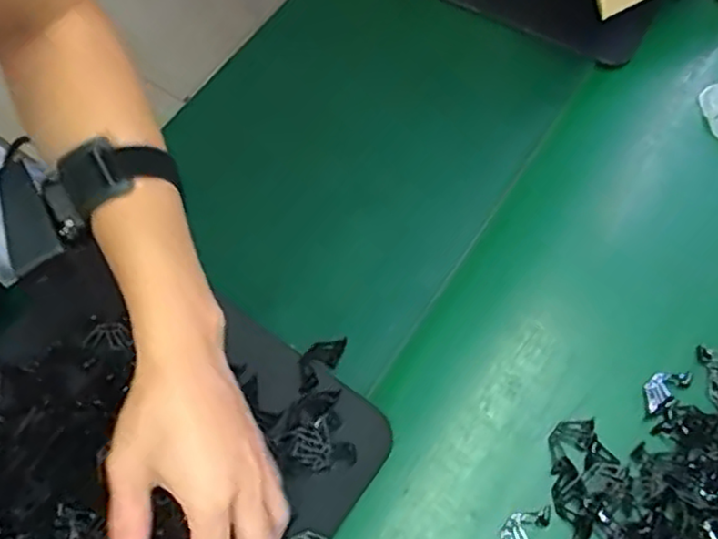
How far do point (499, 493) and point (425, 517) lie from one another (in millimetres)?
56

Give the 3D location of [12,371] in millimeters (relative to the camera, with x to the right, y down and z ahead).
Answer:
(-260, 77, 524)

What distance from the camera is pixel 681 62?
0.640m

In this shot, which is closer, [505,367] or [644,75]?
[505,367]

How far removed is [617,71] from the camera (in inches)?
24.96

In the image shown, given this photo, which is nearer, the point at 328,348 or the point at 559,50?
the point at 328,348

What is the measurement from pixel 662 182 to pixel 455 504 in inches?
13.12

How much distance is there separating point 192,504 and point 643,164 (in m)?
0.465

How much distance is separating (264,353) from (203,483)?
17.1cm

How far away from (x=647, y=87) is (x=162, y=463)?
54.2cm

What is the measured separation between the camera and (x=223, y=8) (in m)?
1.706

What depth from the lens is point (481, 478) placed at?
0.481 meters

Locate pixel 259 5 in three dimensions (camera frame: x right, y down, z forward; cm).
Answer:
(-24.4, -66.0, 169.8)

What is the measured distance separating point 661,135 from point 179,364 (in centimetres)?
47.1

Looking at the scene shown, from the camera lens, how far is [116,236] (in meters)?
0.386

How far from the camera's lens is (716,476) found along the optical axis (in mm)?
466

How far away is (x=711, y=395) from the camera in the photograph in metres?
0.493

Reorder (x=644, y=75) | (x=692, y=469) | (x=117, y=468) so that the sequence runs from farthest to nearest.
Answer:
(x=644, y=75), (x=692, y=469), (x=117, y=468)

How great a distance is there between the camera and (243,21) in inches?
66.65

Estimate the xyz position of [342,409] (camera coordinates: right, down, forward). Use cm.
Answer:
(-1.1, 10.4, 49.7)

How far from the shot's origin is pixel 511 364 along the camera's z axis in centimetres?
52.1

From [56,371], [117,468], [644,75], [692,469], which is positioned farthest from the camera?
[644,75]

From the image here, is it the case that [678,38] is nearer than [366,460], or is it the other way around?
[366,460]
